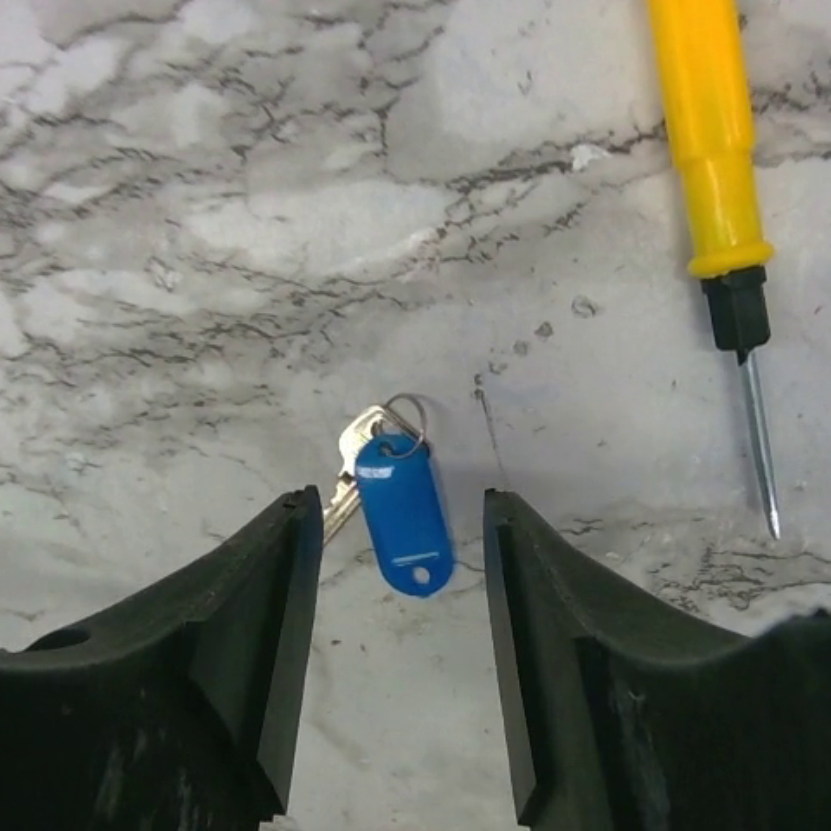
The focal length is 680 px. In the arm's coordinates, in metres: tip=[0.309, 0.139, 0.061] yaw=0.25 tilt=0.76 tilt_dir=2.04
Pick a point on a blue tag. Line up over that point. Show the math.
Blue tag: pixel (399, 494)
Spot straight below the gripper: (437, 470)
Error right in the picture ≈ -0.011 m
Error up in the picture ≈ -0.006 m
Picture right, in the arm's axes = (cos(yaw), sin(yaw)) = (cos(0.25), sin(0.25)) = (0.969, 0.247)
Picture up, in the arm's axes = (-sin(yaw), cos(yaw)) = (-0.247, 0.969)
Move = error right · picture right + error up · picture up = -0.011 · (0.969, 0.247) + (-0.006) · (-0.247, 0.969) = (-0.009, -0.009) m
Target = tip + move = (0.309, 0.139) + (-0.009, -0.009) = (0.300, 0.130) m
Length of the move = √((-0.009)² + (-0.009)²) = 0.013 m
Lined up before the move (within 0.02 m)? 0.013 < 0.02, so yes
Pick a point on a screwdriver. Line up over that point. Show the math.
Screwdriver: pixel (695, 33)
Spot straight below the gripper: (437, 470)
Error right in the picture ≈ 0.062 m
Error up in the picture ≈ 0.103 m
Picture right, in the arm's axes = (cos(yaw), sin(yaw)) = (cos(0.25), sin(0.25)) = (0.969, 0.247)
Picture up, in the arm's axes = (-sin(yaw), cos(yaw)) = (-0.247, 0.969)
Move = error right · picture right + error up · picture up = 0.062 · (0.969, 0.247) + 0.103 · (-0.247, 0.969) = (0.035, 0.115) m
Target = tip + move = (0.309, 0.139) + (0.035, 0.115) = (0.344, 0.254) m
Length of the move = √(0.035² + 0.115²) = 0.120 m
Lined up before the move (within 0.02 m)? 0.120 ≥ 0.02, so no
